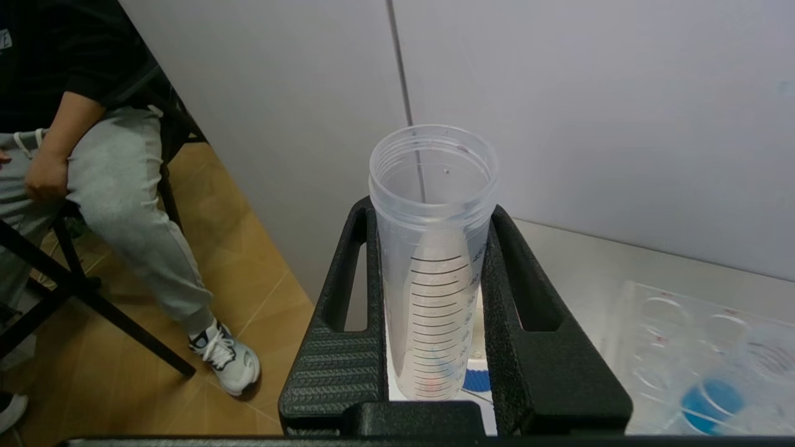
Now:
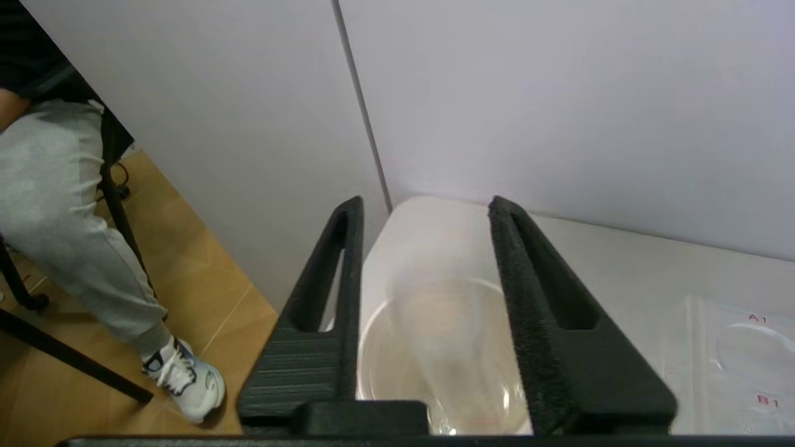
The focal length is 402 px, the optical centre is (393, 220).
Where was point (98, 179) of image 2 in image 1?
[159, 177]
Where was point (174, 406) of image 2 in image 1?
[215, 380]
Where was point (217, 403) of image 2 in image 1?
[254, 379]
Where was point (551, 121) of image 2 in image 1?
[536, 157]
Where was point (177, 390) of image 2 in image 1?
[220, 365]
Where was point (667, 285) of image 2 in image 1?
[614, 273]
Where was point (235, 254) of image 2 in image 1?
[280, 246]
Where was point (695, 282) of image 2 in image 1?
[633, 271]
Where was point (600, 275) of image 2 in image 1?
[569, 265]
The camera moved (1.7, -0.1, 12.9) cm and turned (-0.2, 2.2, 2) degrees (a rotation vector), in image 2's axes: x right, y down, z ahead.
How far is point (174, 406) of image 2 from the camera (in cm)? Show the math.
Same point in image 1: (215, 380)
Lens distortion: small
Without the rotation = (215, 380) rotated by (0.2, -2.2, -2) degrees = (202, 388)
Disparity in x = 202 − 174 = 28 px
Pixels from centre = 202 − 393 = -191 px
Depth = (focal length × move right − pixels from centre × move ahead) ÷ disparity = (402 × 1.7 − (-191) × 12.9) ÷ 28 = (683.4 − (-2463.9)) ÷ 28 = 3147.3 ÷ 28 = 112.4 cm
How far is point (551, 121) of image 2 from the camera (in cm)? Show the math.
Same point in image 1: (536, 157)
Lens distortion: small
Without the rotation = (536, 157) rotated by (0.2, -2.2, -2) degrees = (517, 152)
Disparity in x = 517 − 551 = -34 px
Pixels from centre = 517 − 393 = 124 px
Depth = (focal length × move right − pixels from centre × move ahead) ÷ disparity = (402 × 1.7 − 124 × 12.9) ÷ (-34) = (683.4 − 1599.6) ÷ (-34) = -916.2 ÷ (-34) = 26.9 cm
